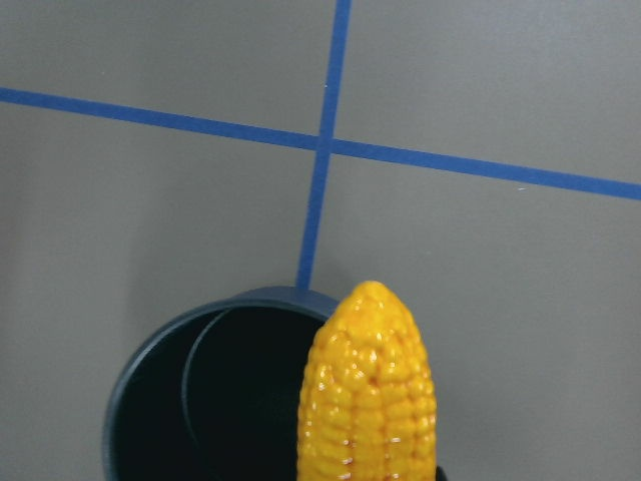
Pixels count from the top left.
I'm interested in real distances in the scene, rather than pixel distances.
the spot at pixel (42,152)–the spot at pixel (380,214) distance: 0.247 m
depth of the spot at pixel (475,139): 0.307 m
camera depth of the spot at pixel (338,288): 0.320 m
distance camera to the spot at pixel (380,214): 0.315 m
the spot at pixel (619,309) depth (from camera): 0.304 m
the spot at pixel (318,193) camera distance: 0.318 m
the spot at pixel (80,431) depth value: 0.342 m
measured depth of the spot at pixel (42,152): 0.334 m
